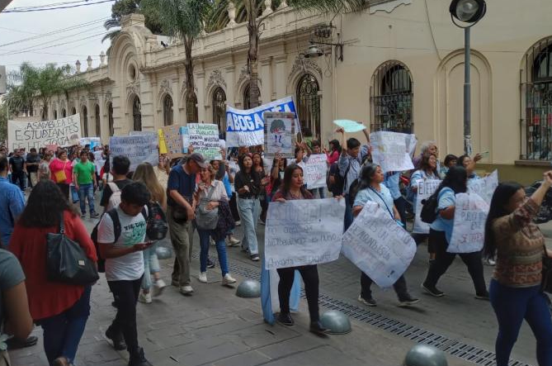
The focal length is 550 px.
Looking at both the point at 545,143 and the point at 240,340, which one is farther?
the point at 545,143

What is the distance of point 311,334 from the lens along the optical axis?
520cm

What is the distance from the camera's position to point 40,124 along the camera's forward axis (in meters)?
16.0

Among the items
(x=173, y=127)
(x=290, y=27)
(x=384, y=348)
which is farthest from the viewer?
(x=290, y=27)

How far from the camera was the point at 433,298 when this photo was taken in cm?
625

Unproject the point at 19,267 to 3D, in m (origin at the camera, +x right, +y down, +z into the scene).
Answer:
(-1.23, 0.40, 2.65)

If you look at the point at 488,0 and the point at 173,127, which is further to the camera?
the point at 488,0

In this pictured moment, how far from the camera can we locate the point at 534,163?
1271cm

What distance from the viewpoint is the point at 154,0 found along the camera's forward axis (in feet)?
65.5

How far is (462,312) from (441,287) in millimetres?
914

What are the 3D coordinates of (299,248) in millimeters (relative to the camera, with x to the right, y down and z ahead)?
(228, 619, 5257)

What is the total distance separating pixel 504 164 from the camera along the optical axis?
13.4 meters

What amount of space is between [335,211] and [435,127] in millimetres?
10480

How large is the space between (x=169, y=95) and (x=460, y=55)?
1816 cm

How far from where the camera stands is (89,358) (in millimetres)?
4681

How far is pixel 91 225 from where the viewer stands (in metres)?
11.8

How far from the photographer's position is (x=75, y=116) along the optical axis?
16.0 metres

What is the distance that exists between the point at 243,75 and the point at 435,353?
19.4m

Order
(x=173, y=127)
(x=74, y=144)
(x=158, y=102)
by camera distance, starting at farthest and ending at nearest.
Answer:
(x=158, y=102), (x=74, y=144), (x=173, y=127)

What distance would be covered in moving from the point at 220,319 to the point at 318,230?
4.51 ft

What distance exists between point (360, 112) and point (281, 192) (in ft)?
40.6

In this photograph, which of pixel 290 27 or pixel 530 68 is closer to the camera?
pixel 530 68

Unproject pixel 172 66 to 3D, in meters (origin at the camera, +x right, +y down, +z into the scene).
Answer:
(-5.23, -5.91, 27.92)
